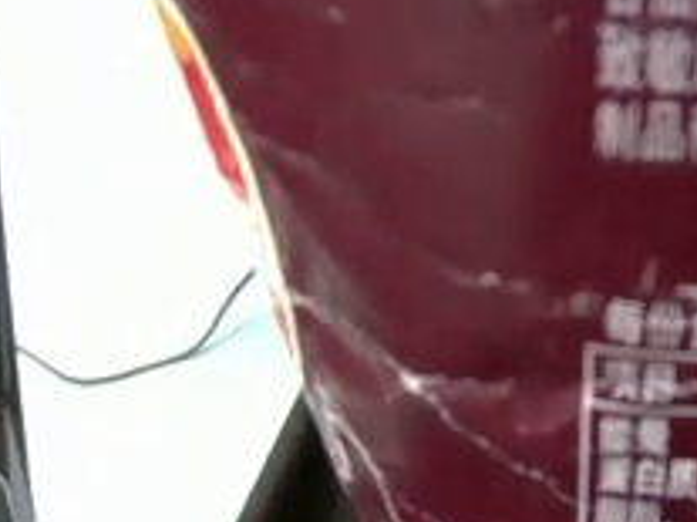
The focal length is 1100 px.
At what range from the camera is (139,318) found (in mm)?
1474

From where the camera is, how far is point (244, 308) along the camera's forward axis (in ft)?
4.72

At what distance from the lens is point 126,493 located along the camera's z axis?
1.32 meters

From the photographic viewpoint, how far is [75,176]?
1603 millimetres

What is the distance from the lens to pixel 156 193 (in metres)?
1.58

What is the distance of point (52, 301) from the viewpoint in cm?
151.1

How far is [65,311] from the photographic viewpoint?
150.0 cm

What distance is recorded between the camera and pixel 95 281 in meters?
1.52

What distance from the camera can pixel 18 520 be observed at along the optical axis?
0.49 metres
